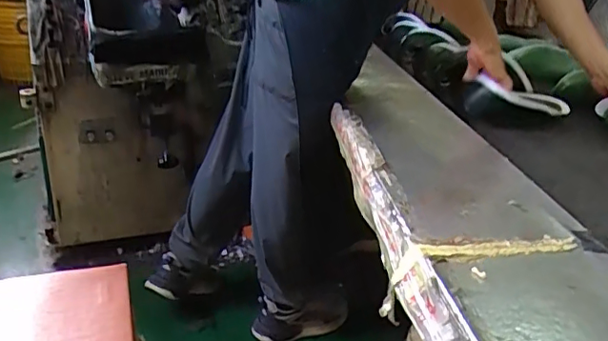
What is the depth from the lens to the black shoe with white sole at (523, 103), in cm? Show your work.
Edge pixels: (468, 86), (564, 116)
Physical span across the view ≈ 22.2 cm
Apparent span = √((564 − 468)² + (116 − 86)²) = 101 px
Focal length ≈ 550 px
Distance = focal length × physical span / apparent span = 550 × 22.2 / 101 = 120.9 cm
